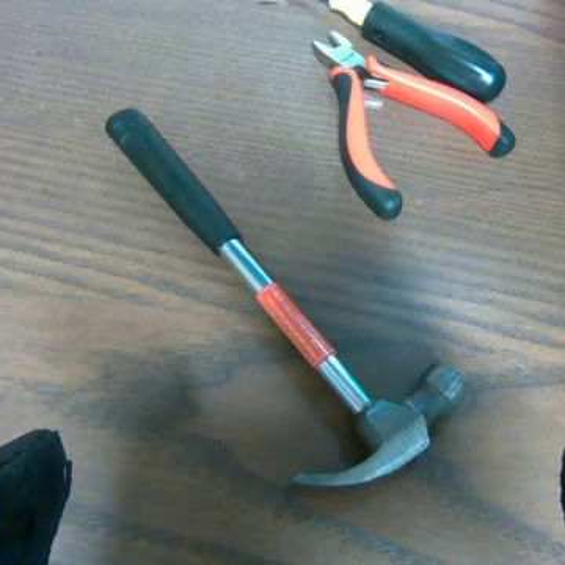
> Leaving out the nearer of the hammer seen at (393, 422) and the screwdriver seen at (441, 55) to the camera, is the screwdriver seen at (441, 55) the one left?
yes
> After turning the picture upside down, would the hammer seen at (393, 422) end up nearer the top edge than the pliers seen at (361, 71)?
yes
